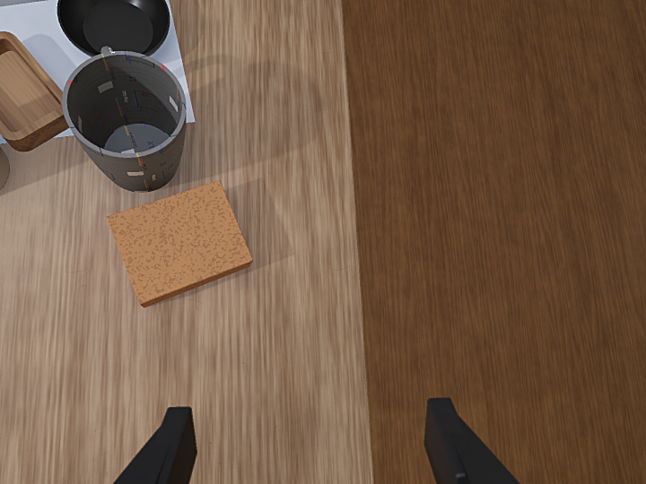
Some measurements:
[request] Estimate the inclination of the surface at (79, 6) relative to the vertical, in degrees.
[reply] 43
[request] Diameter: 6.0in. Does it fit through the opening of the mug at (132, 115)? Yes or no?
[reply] No.
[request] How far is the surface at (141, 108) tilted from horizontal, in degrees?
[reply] 84
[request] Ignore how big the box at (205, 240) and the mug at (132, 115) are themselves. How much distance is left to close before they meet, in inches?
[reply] 0.7
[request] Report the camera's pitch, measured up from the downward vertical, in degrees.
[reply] 19
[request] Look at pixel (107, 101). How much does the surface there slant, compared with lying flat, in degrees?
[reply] 85
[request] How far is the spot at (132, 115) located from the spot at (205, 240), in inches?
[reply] 5.9
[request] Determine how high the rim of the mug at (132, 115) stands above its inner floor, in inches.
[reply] 4.3
